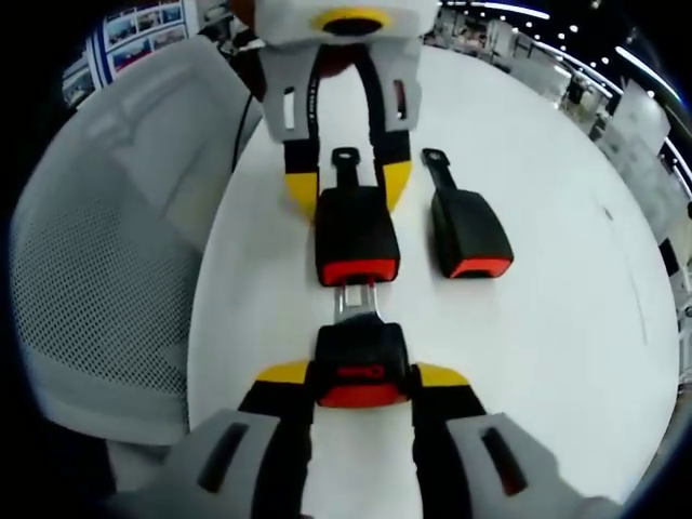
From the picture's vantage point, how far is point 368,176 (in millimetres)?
202

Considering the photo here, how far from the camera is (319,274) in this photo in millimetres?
134

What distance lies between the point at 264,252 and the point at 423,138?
22.5 cm

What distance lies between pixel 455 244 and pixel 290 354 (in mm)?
124

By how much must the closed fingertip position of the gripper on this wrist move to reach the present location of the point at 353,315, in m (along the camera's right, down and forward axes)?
(-0.004, -0.031, 0.012)

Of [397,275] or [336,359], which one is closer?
[336,359]

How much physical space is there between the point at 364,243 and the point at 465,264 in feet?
0.21

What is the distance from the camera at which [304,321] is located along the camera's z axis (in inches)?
5.47

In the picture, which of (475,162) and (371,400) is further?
(475,162)

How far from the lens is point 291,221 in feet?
0.58

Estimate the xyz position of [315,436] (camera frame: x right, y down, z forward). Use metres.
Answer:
(-0.023, 0.101, 0.105)

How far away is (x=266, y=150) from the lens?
22.7cm

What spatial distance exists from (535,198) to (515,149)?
0.379 feet

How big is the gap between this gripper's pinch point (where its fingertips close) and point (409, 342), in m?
0.03

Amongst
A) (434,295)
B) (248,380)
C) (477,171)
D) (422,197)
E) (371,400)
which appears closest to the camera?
(371,400)

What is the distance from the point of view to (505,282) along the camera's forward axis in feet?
0.50

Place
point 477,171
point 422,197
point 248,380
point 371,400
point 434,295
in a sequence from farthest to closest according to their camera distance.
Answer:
point 477,171, point 422,197, point 434,295, point 248,380, point 371,400

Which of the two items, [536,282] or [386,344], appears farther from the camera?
[536,282]

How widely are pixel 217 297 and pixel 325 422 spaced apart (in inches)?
4.43

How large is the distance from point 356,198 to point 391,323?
0.09 meters

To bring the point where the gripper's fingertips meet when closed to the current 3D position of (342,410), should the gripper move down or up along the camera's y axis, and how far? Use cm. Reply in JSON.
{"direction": "down", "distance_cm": 2.3}

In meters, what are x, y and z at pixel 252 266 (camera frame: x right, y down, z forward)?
(-0.074, 0.002, 0.157)

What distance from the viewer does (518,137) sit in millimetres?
283

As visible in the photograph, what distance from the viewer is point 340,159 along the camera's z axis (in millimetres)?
206

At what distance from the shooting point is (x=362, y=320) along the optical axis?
0.436 ft

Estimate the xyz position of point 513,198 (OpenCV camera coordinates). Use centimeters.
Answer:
(17.5, -7.2, 19.9)

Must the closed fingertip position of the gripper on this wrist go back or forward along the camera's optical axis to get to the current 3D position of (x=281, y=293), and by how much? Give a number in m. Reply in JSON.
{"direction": "forward", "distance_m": 0.022}
